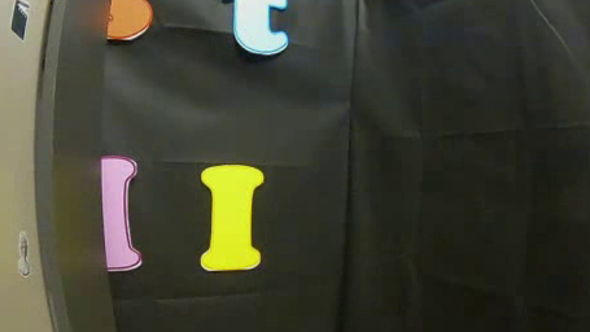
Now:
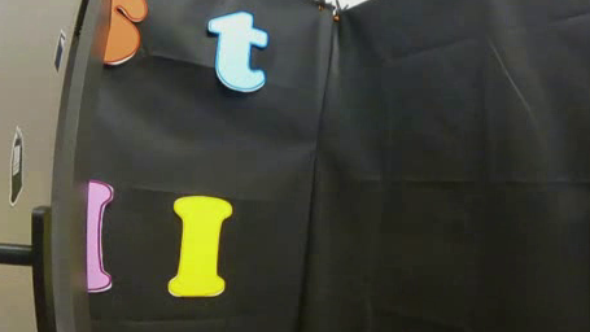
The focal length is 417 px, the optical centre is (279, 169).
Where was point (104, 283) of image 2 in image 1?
[132, 261]
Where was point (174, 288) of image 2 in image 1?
[207, 262]
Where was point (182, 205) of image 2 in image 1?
[210, 175]
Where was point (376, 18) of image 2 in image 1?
out of view
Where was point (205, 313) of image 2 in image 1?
[241, 287]
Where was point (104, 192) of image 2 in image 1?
[126, 167]
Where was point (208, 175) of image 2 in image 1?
[235, 143]
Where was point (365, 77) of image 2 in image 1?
[392, 30]
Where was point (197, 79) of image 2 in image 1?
[216, 47]
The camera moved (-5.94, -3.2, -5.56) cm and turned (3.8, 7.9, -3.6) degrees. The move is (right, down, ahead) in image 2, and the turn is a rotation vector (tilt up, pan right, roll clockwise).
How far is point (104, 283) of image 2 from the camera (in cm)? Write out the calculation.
Match in image 1: (132, 261)
Lens distortion: too large to triangulate
Depth by eye ~ 88.5 cm
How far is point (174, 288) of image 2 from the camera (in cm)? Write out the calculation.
Match in image 1: (207, 262)
Lens distortion: too large to triangulate
Depth by eye ~ 97.2 cm
